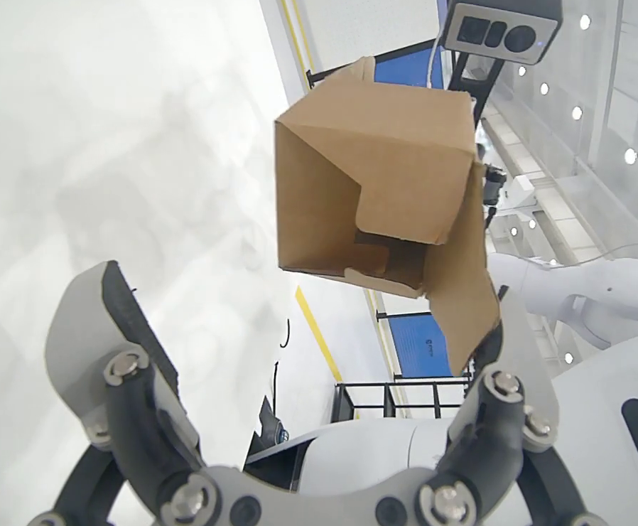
Query: Which one is farther, camera-wise: the spot at pixel (598, 100) or the spot at pixel (114, 65)? Answer in a sentence.
Result: The spot at pixel (598, 100), it's more distant.
Query: what is distance of the spot at pixel (399, 339) to the camera
(in millimeters) Tell me briefly.
Result: 4446 mm from the camera.
Query: What distance separates the spot at pixel (414, 217) from the spot at pixel (509, 15)? (in millimeters) Tell me briefly.
Result: Close to 159 mm.
Query: So how much further back is the spot at pixel (462, 54) than the spot at pixel (509, 15), then? (in millimeters) Answer in a sentence.
Result: It's 45 mm deeper.
Query: Estimate how far from the lens the spot at pixel (414, 217) is. (in millimeters) Tell me briefly.
Result: Roughly 143 mm.
